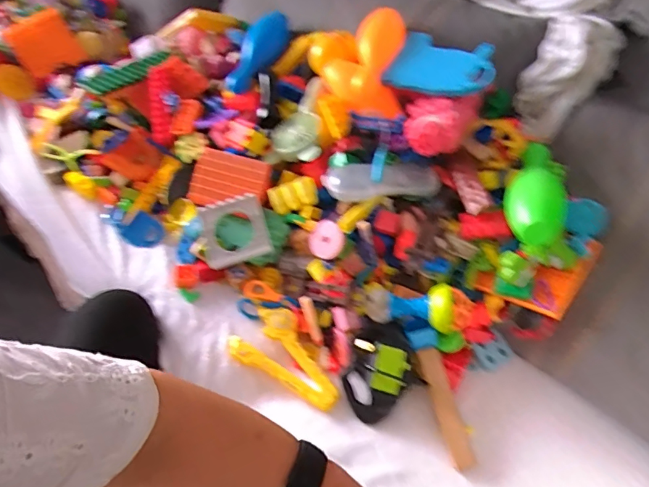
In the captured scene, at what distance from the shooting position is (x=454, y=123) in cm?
63.9

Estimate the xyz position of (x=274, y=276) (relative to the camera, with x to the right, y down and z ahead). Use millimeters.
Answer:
(-79, 52, 736)

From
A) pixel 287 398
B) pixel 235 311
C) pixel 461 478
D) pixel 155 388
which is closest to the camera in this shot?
pixel 155 388

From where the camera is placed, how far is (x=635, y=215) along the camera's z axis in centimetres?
61.3

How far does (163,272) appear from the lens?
75.2 cm

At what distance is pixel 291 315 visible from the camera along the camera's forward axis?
0.704 m

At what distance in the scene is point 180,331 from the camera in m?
0.695

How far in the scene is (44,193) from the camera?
0.847m

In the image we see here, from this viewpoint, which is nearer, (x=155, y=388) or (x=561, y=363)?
(x=155, y=388)

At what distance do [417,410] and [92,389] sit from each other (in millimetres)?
453

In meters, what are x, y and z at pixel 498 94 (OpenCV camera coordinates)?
(0.274, -0.235, 0.738)

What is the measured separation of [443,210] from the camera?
678 mm

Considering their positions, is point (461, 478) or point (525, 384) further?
point (525, 384)

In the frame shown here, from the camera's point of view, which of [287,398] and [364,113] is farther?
[364,113]

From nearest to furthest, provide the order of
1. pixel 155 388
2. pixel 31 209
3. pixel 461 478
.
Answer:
pixel 155 388 < pixel 461 478 < pixel 31 209

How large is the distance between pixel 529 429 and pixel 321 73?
609 mm

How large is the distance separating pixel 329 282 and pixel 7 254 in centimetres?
95.7

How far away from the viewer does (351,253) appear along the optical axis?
0.688m

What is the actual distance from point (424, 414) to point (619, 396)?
0.247m

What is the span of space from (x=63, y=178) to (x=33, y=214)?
8.1 centimetres

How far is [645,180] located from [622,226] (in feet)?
0.245

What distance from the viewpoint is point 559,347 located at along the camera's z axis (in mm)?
626

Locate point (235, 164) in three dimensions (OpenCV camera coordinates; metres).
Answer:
(-0.145, -0.129, 0.766)
